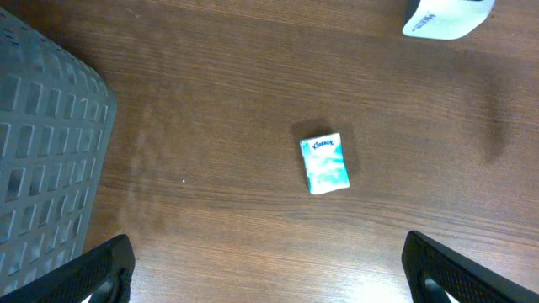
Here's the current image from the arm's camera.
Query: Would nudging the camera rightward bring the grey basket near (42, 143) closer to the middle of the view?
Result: No.
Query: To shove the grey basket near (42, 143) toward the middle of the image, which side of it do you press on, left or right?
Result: Left.
